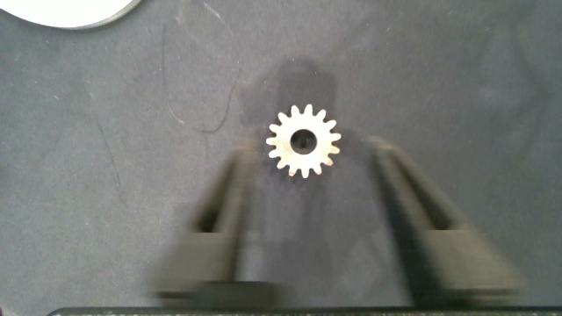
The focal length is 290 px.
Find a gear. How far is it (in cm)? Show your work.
Location: (305, 122)
Edges: (280, 113), (321, 163)
Size in pixels = sqrt((321 - 280)**2 + (163 - 113)**2) = 65 px
Real size ~ 4.0 cm
Distance from the camera = focal length * real size / size in pixels = 290 * 4.0 / 65 = 17.8 cm
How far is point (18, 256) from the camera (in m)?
0.21
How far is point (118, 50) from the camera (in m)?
0.18
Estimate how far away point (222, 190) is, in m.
0.09
